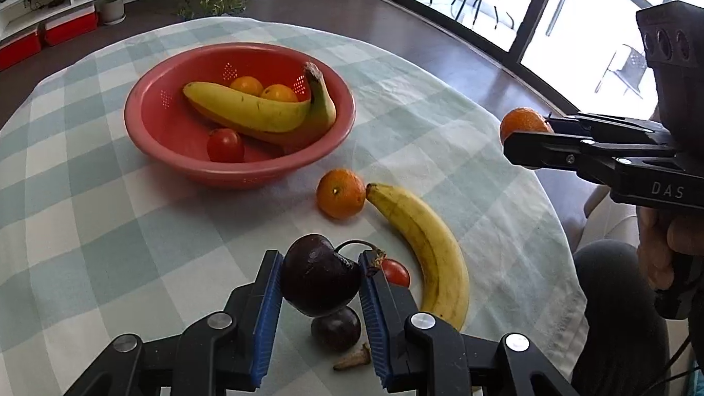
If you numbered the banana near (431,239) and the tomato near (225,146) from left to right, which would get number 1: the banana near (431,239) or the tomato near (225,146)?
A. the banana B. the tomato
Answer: B
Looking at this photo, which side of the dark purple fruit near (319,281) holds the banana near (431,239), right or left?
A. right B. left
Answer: A
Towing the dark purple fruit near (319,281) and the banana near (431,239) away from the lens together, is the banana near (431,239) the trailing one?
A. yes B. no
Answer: B
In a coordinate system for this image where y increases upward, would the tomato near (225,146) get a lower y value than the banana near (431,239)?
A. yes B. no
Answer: B
